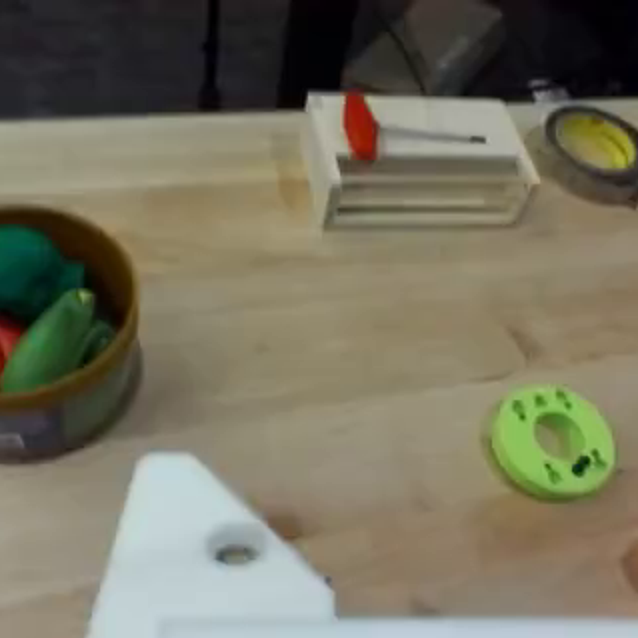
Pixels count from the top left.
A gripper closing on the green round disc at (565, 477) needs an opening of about 9.0 cm.
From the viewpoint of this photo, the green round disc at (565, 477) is 50.2 cm away.
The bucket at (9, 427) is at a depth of 39.9 cm.
